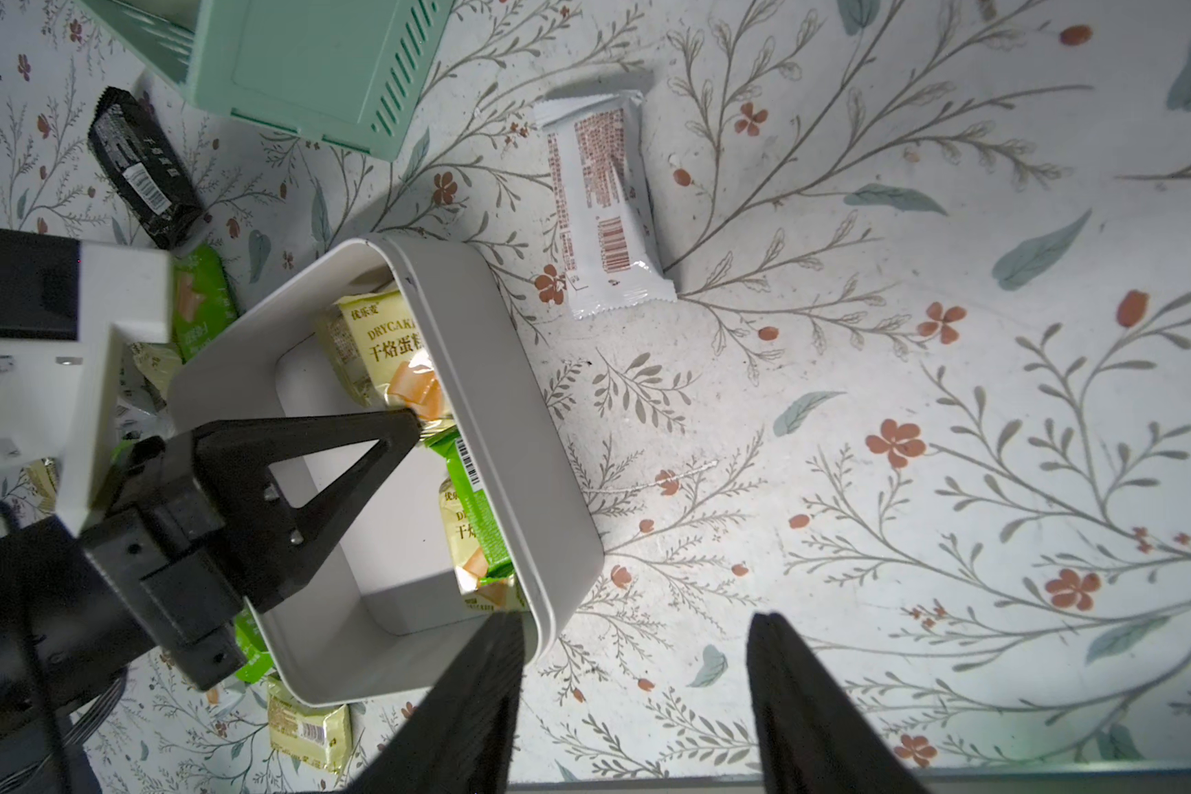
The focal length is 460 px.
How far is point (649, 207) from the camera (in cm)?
20.4
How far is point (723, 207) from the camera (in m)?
0.20
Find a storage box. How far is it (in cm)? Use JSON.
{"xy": [368, 634], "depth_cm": 29.6}
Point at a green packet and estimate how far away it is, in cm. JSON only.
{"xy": [203, 305], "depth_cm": 30.1}
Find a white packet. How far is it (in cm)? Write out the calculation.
Position in the image: (593, 128)
Edges: (557, 210), (648, 195)
Apparent span = √((648 - 557)² + (210 - 195)²) = 92 px
Real span ≈ 4.0 cm
Depth = focal length · real span / apparent span = 460 · 4.0 / 92 = 20.0 cm
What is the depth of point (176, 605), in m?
0.15
